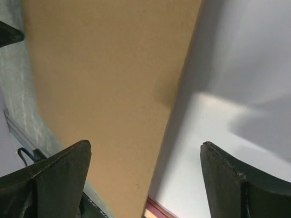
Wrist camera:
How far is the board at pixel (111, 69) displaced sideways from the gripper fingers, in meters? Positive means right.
-0.034
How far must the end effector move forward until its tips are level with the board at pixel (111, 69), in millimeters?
87
